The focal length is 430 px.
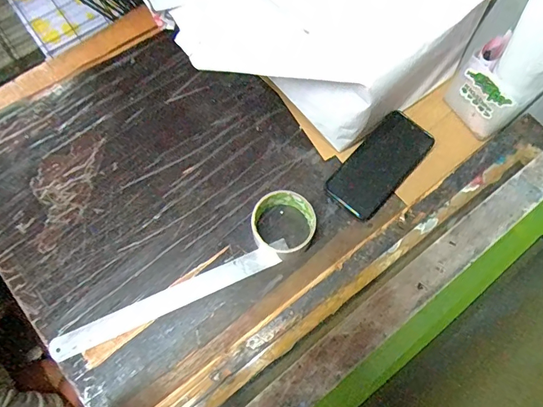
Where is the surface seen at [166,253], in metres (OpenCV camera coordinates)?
(-0.141, 0.068, 0.575)

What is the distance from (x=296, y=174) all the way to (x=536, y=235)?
31.6cm

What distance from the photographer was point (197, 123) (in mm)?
645

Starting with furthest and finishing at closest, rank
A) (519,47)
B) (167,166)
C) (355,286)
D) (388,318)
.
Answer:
(167,166) > (519,47) > (355,286) > (388,318)

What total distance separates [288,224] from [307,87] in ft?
0.60

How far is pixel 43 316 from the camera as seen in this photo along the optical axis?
549mm

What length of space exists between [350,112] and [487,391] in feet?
1.11

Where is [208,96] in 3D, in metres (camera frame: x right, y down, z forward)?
(-0.096, -0.163, 0.662)

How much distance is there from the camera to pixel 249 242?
578 millimetres

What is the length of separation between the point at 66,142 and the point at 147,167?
125 mm

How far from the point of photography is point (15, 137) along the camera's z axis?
0.63m

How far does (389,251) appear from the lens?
41.6cm

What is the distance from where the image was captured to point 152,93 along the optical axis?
2.185 ft

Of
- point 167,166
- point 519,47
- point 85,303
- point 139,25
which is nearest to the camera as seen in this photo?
point 519,47

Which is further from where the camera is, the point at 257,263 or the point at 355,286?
the point at 257,263

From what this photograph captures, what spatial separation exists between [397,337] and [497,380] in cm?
9.0

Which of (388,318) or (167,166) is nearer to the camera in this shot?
(388,318)

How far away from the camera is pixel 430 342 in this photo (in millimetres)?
352

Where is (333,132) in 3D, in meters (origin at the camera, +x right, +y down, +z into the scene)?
(0.084, -0.094, 0.572)

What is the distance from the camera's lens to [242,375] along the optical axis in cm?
38.3

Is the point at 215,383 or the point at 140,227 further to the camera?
the point at 140,227

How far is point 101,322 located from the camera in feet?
1.79

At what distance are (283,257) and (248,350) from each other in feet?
0.65
